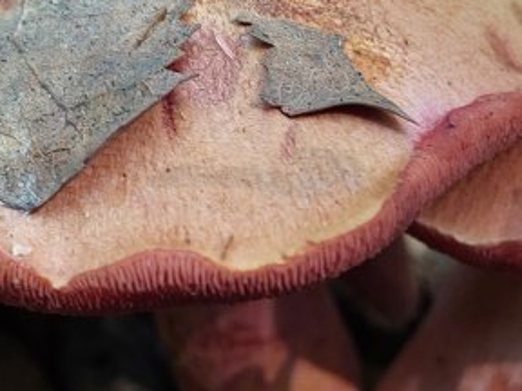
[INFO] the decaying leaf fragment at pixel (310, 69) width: 11 mm
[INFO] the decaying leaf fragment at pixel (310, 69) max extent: 24 mm
